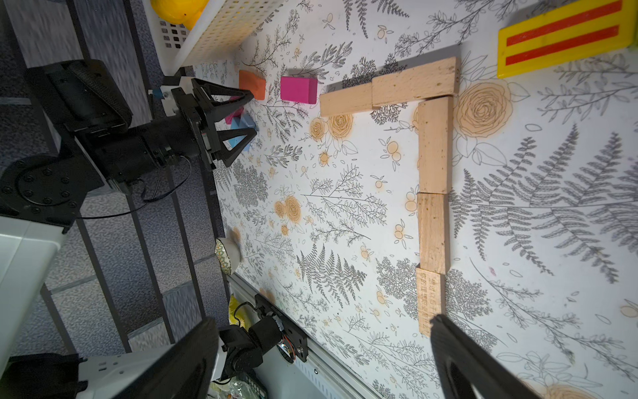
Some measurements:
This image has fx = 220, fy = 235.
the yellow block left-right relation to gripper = right
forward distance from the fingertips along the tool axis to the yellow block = 100 mm
